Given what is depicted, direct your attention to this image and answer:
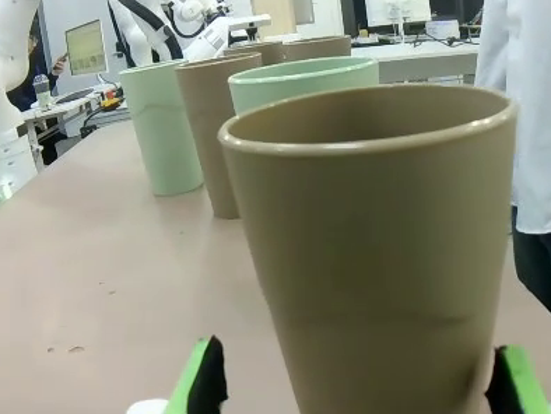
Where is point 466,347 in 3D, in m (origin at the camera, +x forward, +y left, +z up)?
(0.127, -0.052, -0.039)

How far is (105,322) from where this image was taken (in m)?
0.358

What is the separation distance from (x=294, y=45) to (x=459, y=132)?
524 mm

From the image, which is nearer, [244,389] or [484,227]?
[484,227]

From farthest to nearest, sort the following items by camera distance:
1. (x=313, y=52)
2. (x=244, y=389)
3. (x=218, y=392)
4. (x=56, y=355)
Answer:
(x=313, y=52)
(x=56, y=355)
(x=244, y=389)
(x=218, y=392)

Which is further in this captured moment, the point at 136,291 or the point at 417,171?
the point at 136,291

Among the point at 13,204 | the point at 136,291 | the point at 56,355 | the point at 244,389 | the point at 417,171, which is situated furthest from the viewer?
the point at 13,204

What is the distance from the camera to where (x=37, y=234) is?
0.567 meters

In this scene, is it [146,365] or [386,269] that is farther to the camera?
[146,365]

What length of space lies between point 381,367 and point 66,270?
1.319 ft

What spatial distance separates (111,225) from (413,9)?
5.378 meters

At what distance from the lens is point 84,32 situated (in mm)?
3212

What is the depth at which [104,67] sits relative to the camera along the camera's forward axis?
3.206 metres

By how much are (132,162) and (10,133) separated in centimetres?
40.0

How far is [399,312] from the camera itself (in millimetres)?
116

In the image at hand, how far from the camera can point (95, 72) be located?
3.282 meters

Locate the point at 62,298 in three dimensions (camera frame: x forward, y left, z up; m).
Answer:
(0.403, 0.185, -0.079)

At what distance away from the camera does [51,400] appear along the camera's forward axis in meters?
0.277

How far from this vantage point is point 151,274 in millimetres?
425

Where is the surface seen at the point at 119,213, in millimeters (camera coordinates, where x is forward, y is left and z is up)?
(592, 190, -8)

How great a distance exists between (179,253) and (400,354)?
0.353 m

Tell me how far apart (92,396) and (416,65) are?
1830mm

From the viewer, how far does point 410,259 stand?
109 millimetres
